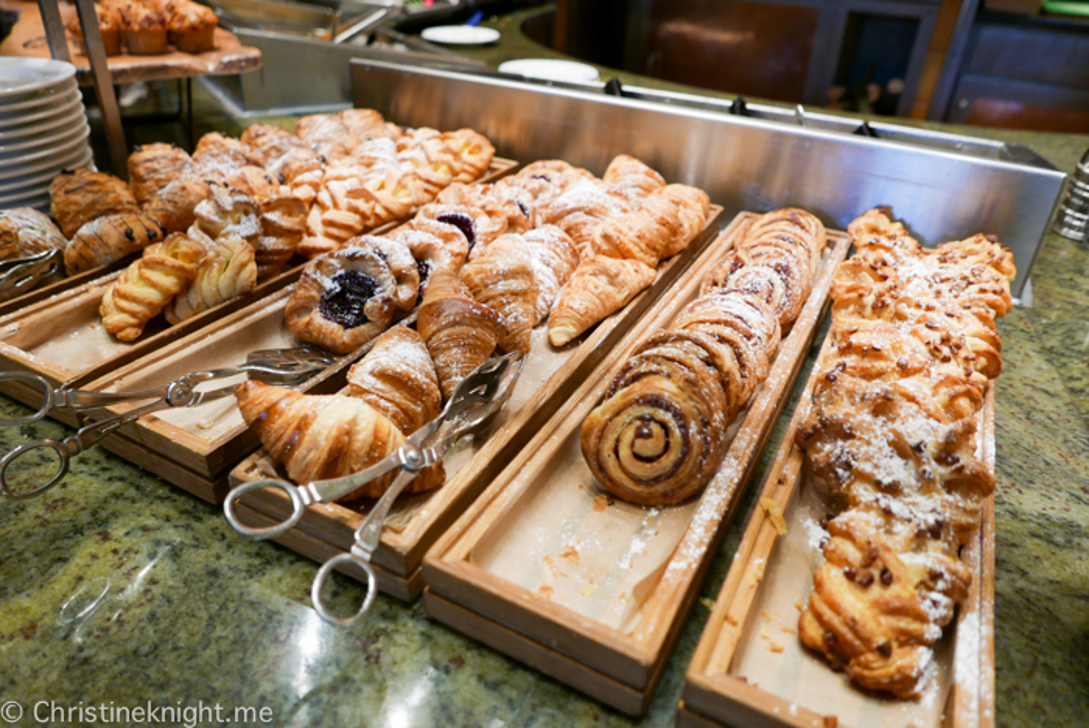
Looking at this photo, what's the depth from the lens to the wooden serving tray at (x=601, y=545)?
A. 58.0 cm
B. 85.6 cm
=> A. 58.0 cm
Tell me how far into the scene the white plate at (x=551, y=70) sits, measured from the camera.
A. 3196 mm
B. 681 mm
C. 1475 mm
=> C. 1475 mm
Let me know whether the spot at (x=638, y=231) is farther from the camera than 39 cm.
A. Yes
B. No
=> A. Yes
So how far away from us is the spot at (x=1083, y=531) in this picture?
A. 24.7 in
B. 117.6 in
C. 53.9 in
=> A. 24.7 in
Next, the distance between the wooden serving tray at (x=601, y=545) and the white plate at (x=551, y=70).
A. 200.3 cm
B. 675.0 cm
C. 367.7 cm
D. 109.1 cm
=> D. 109.1 cm
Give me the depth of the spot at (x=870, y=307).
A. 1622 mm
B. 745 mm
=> B. 745 mm
